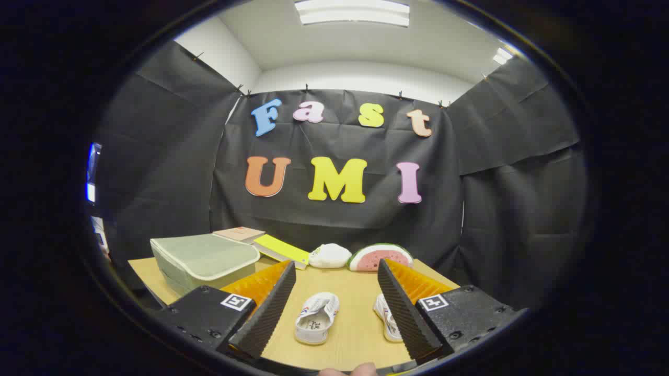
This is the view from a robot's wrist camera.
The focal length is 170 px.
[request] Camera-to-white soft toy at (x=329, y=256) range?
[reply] 68.3 cm
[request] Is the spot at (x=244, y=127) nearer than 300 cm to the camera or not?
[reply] yes
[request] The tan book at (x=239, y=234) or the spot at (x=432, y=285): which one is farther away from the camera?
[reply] the tan book at (x=239, y=234)
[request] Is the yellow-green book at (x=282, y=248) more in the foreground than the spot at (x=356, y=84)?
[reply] yes
